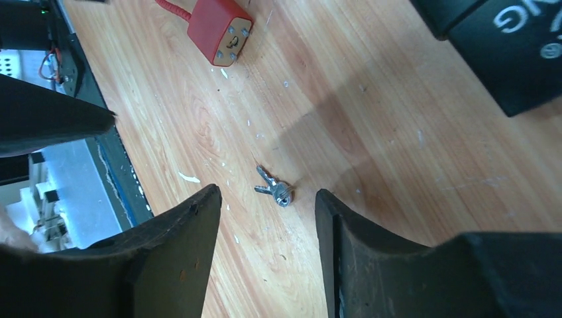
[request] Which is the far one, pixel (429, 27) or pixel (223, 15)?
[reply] pixel (223, 15)
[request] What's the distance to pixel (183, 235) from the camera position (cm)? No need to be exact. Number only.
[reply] 9
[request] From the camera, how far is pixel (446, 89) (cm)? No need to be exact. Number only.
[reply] 11
